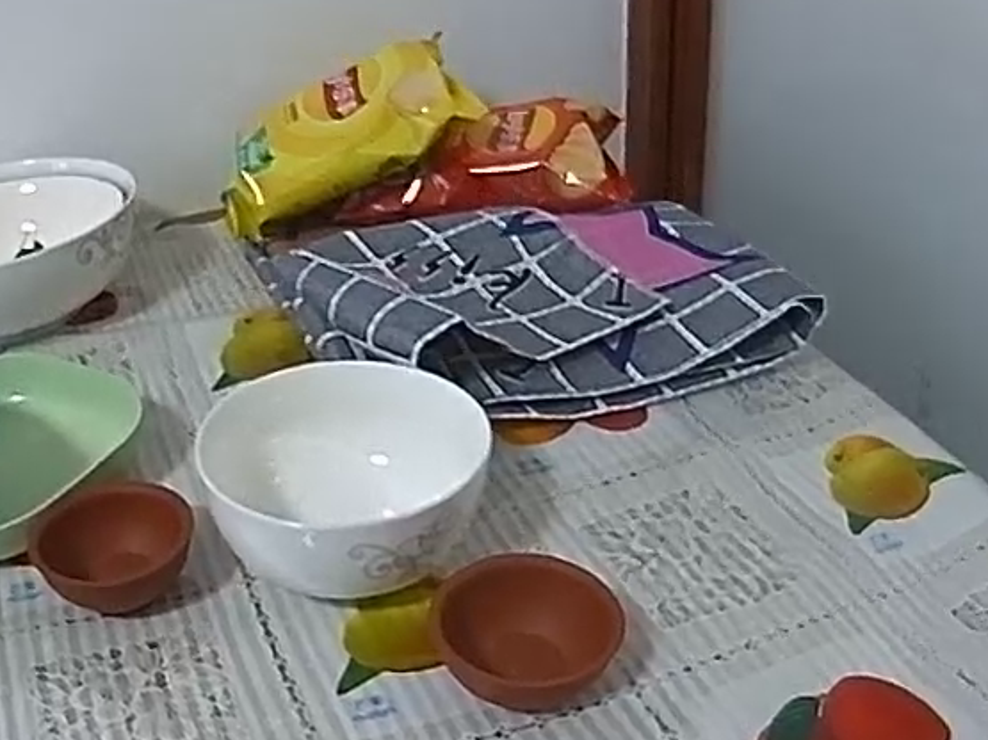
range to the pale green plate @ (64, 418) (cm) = 56.9
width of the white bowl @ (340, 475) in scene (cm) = 12.2
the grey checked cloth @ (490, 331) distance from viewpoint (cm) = 54.7
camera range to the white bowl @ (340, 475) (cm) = 49.7
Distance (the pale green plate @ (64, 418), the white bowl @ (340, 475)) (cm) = 17.4
